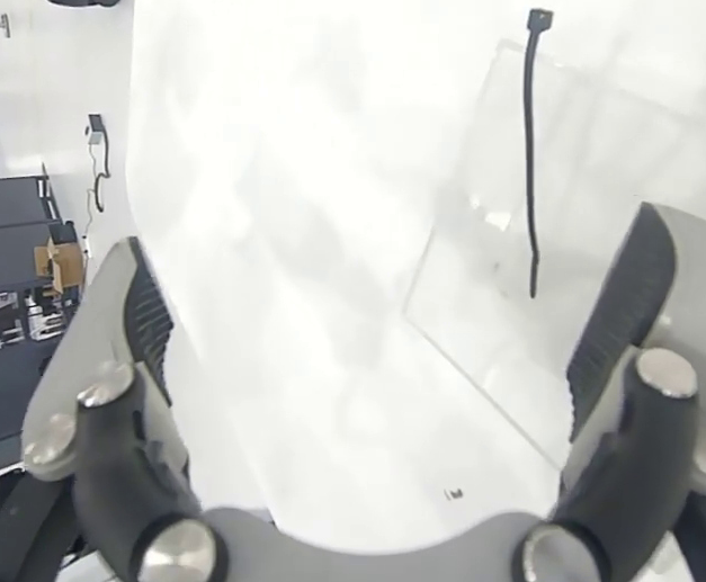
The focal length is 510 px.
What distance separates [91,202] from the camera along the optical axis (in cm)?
412.7

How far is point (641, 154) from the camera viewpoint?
0.434 ft

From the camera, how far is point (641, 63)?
125 millimetres

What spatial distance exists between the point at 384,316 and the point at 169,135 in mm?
298

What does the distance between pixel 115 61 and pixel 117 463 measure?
3449 millimetres

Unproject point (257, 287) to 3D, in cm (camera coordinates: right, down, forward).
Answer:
(-6.5, -0.6, 35.1)

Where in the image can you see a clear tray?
(466, 287)

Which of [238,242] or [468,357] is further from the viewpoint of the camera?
[238,242]

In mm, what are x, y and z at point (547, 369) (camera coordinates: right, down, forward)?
(68, 26, 177)

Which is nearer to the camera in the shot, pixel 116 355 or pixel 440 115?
pixel 116 355

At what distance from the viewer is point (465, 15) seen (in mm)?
166

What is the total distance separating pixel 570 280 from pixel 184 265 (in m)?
0.376

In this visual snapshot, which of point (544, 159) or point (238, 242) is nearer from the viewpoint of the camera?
point (544, 159)

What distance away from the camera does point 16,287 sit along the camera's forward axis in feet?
15.938

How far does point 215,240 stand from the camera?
39.5 cm

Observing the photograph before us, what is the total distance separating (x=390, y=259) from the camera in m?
0.234

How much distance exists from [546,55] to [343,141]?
11.6cm

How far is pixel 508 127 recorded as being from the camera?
16.5cm
